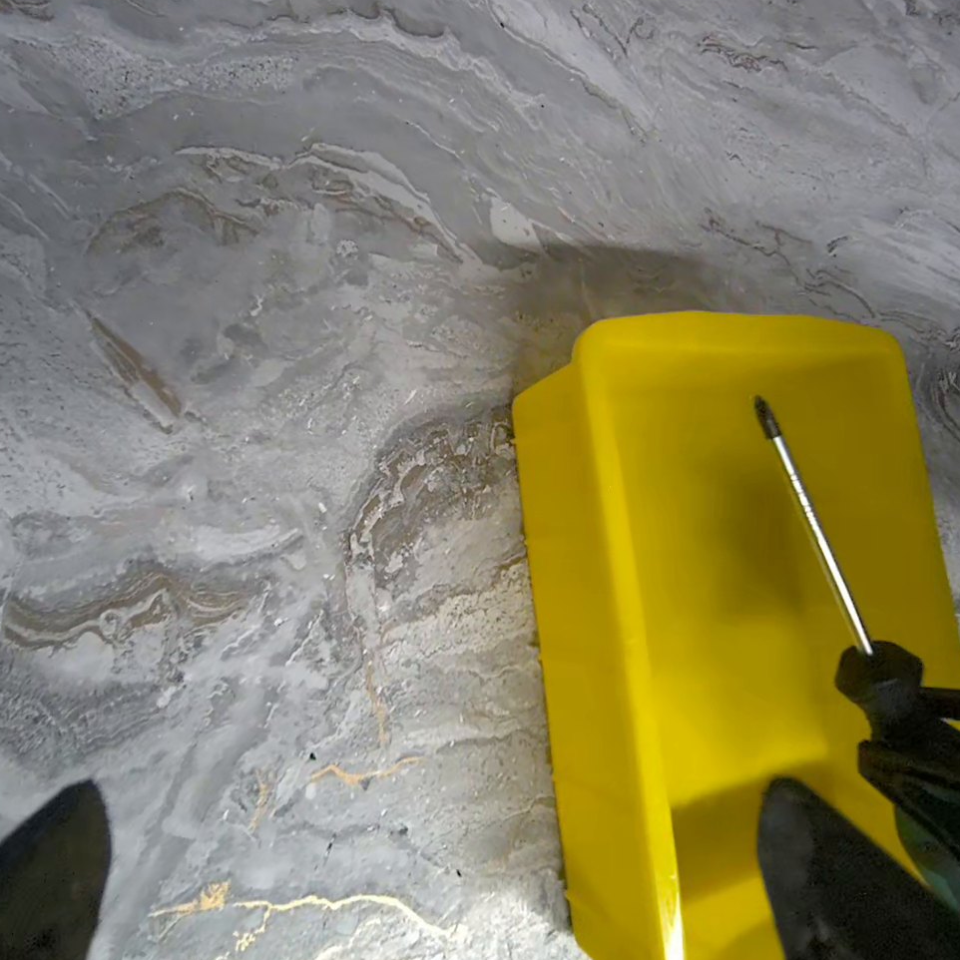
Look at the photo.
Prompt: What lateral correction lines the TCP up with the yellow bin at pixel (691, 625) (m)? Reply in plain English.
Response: The left/right displacement of the yellow bin at pixel (691, 625) relative to the tool tip is 0.125 metres to the right.

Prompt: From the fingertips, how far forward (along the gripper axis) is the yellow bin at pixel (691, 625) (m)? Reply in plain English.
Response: Along the tool axis, the yellow bin at pixel (691, 625) sits beyond the tool tip by 0.193 metres.

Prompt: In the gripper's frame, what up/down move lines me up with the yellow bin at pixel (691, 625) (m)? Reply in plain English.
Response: For the arm to point straight at the yellow bin at pixel (691, 625), its up/down shift in gripper coordinates is 0.132 metres down.

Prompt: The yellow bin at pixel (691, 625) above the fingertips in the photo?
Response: Yes.

